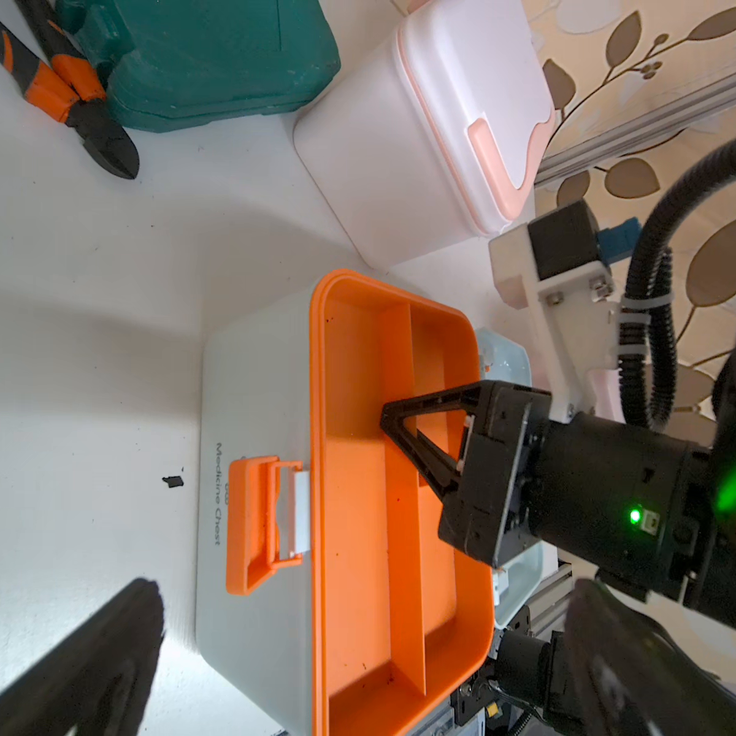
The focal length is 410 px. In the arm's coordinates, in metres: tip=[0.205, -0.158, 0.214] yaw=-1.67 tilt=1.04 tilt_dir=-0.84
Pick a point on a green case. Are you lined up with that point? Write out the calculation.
Green case: at (192, 62)
Where the gripper would land if it went straight down: (87, 522)
Gap right in the picture: about 0.006 m
Gap up in the picture: about 0.246 m
Picture right, in the arm's axes = (cos(yaw), sin(yaw)) = (cos(-1.67), sin(-1.67)) = (-0.099, -0.995)
Picture up, in the arm's axes = (-sin(yaw), cos(yaw)) = (0.995, -0.099)
Move = gap right * picture right + gap up * picture up = 0.006 * (-0.099, -0.995) + 0.246 * (0.995, -0.099) = (0.244, -0.030) m
Goal = tip + move = (0.205, -0.158) + (0.244, -0.030) = (0.449, -0.188) m
Distance to move = sqrt(0.244^2 + (-0.030)^2) = 0.246 m
Lined up (within 0.02 m)? 0.246 >= 0.02, so no
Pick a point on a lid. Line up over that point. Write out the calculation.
Lid: at (467, 49)
Where the gripper would land if it went straight down: (87, 522)
Gap right in the picture: about 0.141 m
Gap up in the picture: about 0.287 m
Picture right, in the arm's axes = (cos(yaw), sin(yaw)) = (cos(-1.67), sin(-1.67)) = (-0.099, -0.995)
Picture up, in the arm's axes = (-sin(yaw), cos(yaw)) = (0.995, -0.099)
Move = gap right * picture right + gap up * picture up = 0.141 * (-0.099, -0.995) + 0.287 * (0.995, -0.099) = (0.272, -0.169) m
Goal = tip + move = (0.205, -0.158) + (0.272, -0.169) = (0.477, -0.327) m
Distance to move = sqrt(0.272^2 + (-0.169)^2) = 0.320 m
Lined up already (within 0.02 m)? 0.320 >= 0.02, so no
